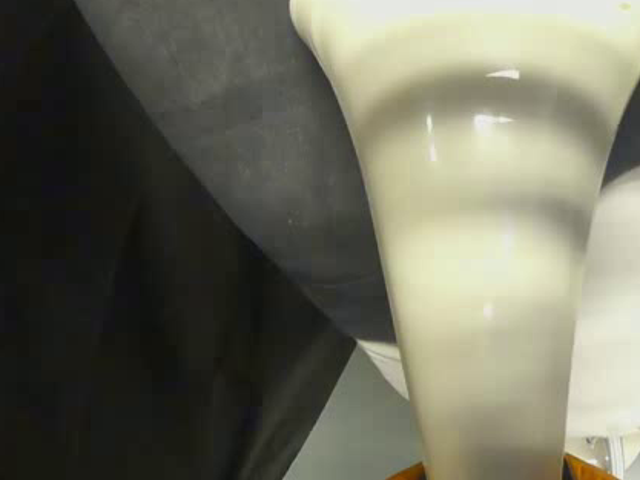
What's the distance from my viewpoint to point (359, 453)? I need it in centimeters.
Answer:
122.2 centimeters.
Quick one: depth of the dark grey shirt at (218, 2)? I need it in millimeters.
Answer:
184 millimeters.
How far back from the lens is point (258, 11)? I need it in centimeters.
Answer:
18.1 centimeters.
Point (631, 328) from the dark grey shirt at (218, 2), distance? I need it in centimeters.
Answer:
28.6 centimeters.
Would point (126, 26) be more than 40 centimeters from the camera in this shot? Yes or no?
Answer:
No.
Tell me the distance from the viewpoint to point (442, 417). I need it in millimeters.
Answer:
108 millimeters.
